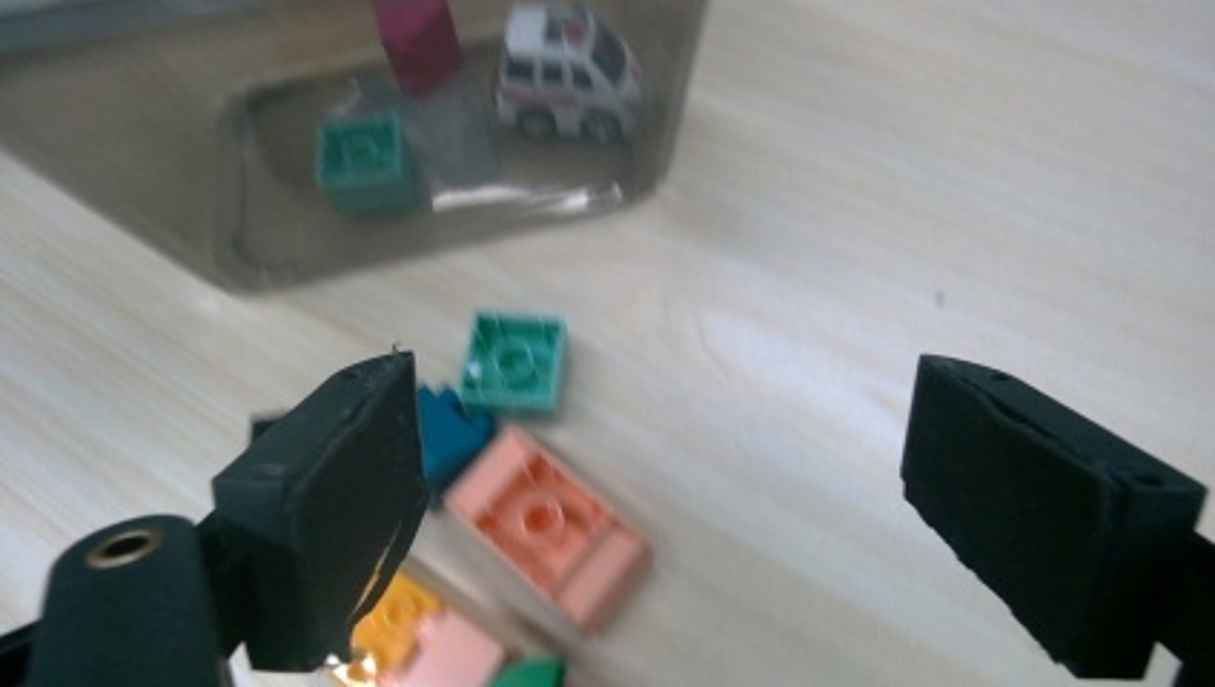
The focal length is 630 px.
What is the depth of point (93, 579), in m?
0.054
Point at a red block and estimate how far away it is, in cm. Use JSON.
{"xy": [422, 50], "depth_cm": 15.9}
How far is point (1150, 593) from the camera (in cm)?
6.2
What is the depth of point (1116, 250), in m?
0.247
